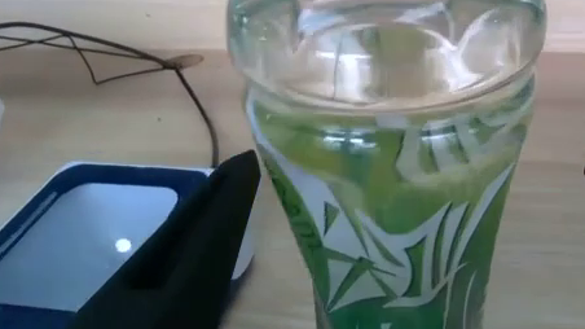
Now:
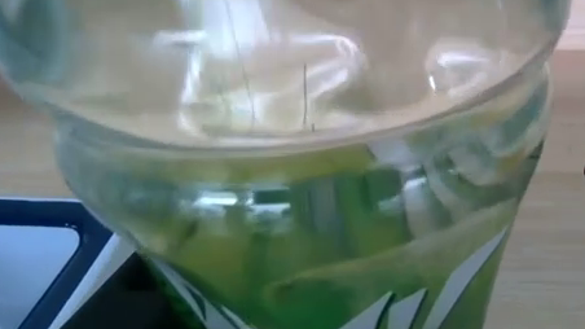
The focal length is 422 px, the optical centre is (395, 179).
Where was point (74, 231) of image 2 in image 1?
[172, 190]
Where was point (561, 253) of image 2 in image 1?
[566, 229]
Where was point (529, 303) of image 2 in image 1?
[537, 269]
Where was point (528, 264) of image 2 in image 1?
[537, 238]
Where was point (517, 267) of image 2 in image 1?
[527, 240]
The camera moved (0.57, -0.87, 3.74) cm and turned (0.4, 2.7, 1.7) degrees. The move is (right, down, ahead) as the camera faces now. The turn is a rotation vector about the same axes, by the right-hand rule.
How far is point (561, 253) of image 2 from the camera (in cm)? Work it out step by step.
Match in image 1: (566, 229)
Lens distortion: small
Without the rotation = (566, 229) rotated by (-0.4, -2.7, -1.7) degrees = (545, 226)
Parallax in y = 226 - 253 = -27 px
Pixels from centre = 226 - 179 = 47 px
Depth = (focal length · move down - pixels from centre · move ahead) / parallax = (422 · (-0.87) - 47 · 3.74) / (-27) = (-367.14 - 175.78) / (-27) = -542.92 / (-27) = 20.1 cm
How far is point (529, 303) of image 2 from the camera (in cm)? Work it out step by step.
Match in image 1: (537, 269)
Lens distortion: small
Without the rotation = (537, 269) rotated by (-0.4, -2.7, -1.7) degrees = (518, 267)
Parallax in y = 267 - 303 = -36 px
Pixels from centre = 267 - 179 = 88 px
Depth = (focal length · move down - pixels from centre · move ahead) / parallax = (422 · (-0.87) - 88 · 3.74) / (-36) = (-367.14 - 329.12) / (-36) = -696.26 / (-36) = 19.3 cm
